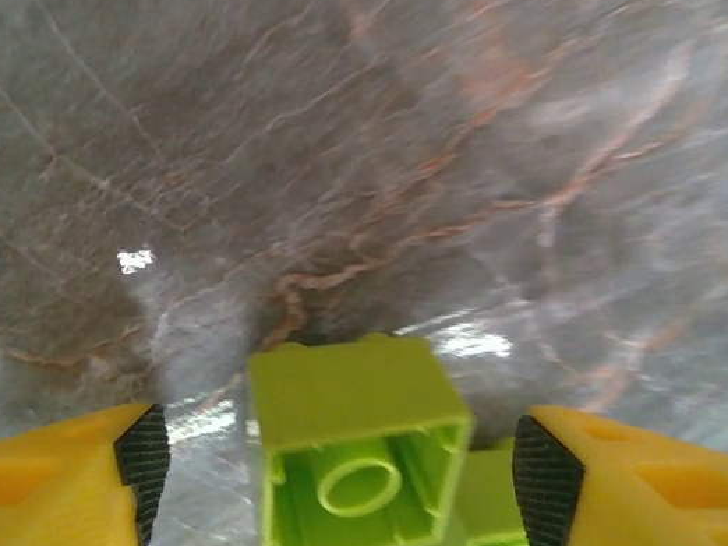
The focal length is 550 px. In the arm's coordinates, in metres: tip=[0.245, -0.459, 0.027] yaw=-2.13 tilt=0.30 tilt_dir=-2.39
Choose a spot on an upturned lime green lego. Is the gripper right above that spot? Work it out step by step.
Upturned lime green lego: at (356, 450)
Going straight down, the gripper lands at: (340, 429)
Offset right in the image ≈ 0.001 m
Offset up in the image ≈ 0.002 m
Image right, in the arm's axes = (cos(yaw), sin(yaw)) = (cos(-2.13), sin(-2.13)) = (-0.531, -0.848)
Image up, in the arm's axes = (-sin(yaw), cos(yaw)) = (0.848, -0.531)
Move = offset right · image right + offset up · image up = 0.001 · (-0.531, -0.848) + 0.002 · (0.848, -0.531) = (0.001, -0.002) m
New position = tip + move = (0.245, -0.459) + (0.001, -0.002) = (0.246, -0.461) m
Distance to move = √(0.001² + (-0.002)²) = 0.002 m
Lined up (within 0.02 m)? 0.002 < 0.02, so yes
